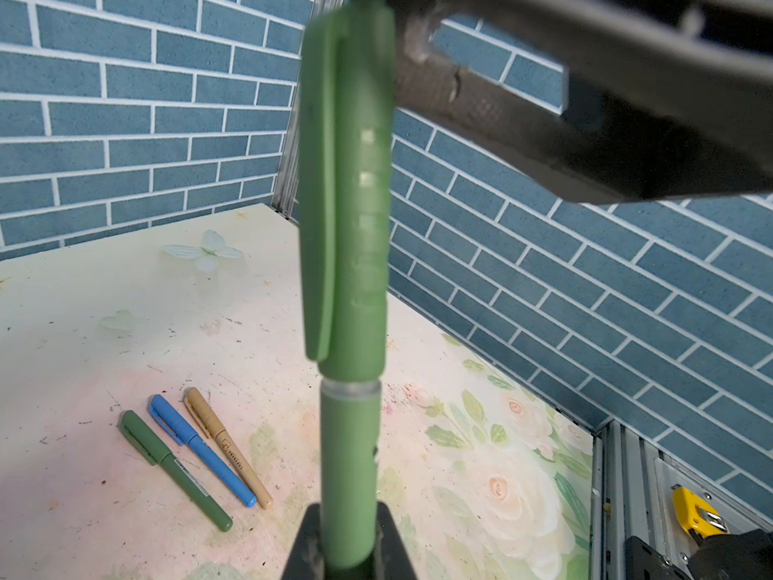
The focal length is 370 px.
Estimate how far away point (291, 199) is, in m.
0.77
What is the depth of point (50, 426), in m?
0.31
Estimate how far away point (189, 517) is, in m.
0.30
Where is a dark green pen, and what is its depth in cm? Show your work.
Location: (133, 426)
Edges: (121, 417), (231, 526)
Size in the image = √((231 - 121)² + (526 - 417)²) = 155 px
Actual size ≈ 13.4 cm
Depth = focal length · actual size / size in the image = 370 · 13.4 / 155 = 32.0 cm
